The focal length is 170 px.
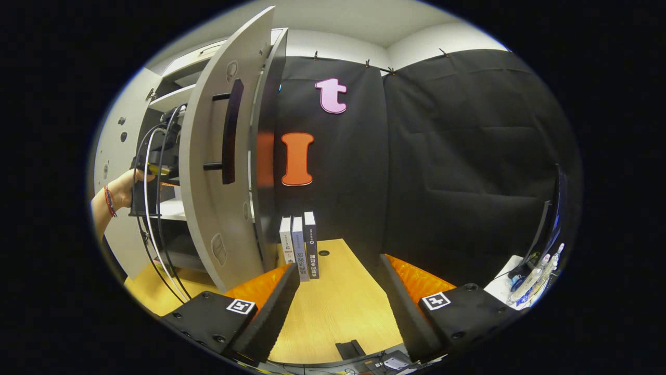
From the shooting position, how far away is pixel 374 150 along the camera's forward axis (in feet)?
2.855

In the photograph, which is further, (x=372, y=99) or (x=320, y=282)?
(x=372, y=99)

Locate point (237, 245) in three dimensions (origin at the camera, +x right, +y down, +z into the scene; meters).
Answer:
(-0.167, 0.105, 0.238)

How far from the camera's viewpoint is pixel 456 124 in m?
0.553

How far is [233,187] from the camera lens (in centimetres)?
24.8

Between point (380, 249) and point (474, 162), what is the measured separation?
797mm

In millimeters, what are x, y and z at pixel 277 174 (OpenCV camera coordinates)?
(-276, -93, 765)

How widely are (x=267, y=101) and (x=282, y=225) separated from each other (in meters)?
0.443

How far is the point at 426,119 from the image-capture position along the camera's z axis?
0.677 metres

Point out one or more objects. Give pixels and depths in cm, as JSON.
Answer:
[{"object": "wooden table", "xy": [338, 312], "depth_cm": 38.2}]

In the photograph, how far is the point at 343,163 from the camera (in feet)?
2.775

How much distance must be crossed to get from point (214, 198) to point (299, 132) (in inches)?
27.07

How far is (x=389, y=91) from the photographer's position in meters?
0.824

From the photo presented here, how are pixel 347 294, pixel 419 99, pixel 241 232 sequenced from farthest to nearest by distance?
pixel 419 99
pixel 347 294
pixel 241 232

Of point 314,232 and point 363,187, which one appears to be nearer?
point 314,232

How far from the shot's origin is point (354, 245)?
3.102 ft

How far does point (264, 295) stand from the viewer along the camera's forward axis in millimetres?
80

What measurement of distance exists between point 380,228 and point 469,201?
1.814 ft
